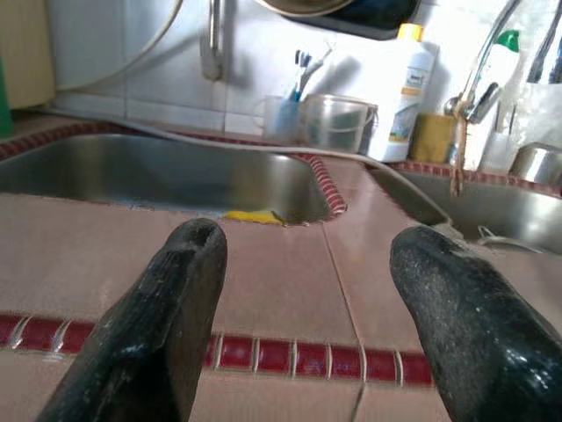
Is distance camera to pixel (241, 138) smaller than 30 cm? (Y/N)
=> N
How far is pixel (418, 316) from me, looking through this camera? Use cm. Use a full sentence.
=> Relative to the camera, pixel (418, 316) sits at a depth of 9 cm.
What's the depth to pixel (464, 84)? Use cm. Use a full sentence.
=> Pixel (464, 84) is at a depth of 68 cm.
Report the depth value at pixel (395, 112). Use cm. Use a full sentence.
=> Relative to the camera, pixel (395, 112) sits at a depth of 60 cm.
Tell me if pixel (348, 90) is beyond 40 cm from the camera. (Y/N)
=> Y
